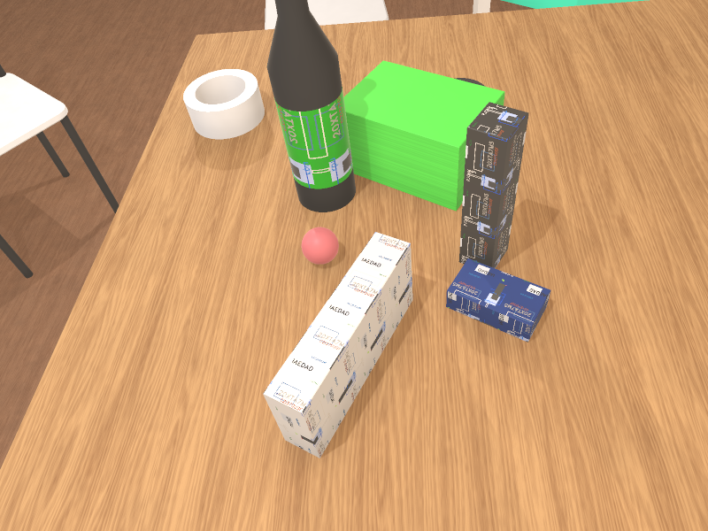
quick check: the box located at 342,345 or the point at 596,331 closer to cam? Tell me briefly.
The box located at 342,345 is nearer the lens.
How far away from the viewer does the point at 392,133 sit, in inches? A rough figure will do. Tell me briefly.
26 inches, roughly.
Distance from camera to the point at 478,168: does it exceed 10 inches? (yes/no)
yes
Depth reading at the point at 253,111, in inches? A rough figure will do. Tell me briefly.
33 inches or so.
